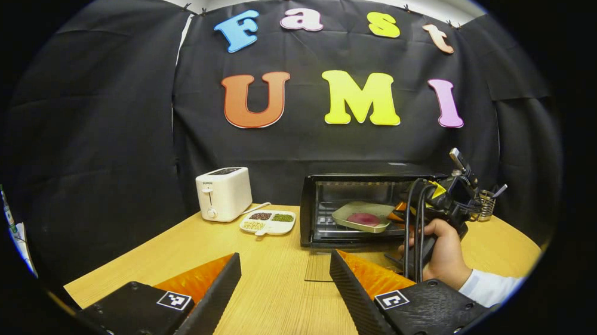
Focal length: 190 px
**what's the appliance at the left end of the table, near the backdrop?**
a white toaster

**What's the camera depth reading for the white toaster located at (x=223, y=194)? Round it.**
about 0.51 metres

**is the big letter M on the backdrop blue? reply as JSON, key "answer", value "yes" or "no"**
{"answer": "no"}

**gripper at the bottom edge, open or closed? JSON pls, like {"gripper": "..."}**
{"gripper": "open"}

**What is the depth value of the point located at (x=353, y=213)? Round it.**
about 0.45 metres

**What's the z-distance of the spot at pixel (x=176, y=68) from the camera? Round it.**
about 0.66 metres

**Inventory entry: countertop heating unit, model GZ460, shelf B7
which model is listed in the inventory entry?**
GZ460

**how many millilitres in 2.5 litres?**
2500 ml

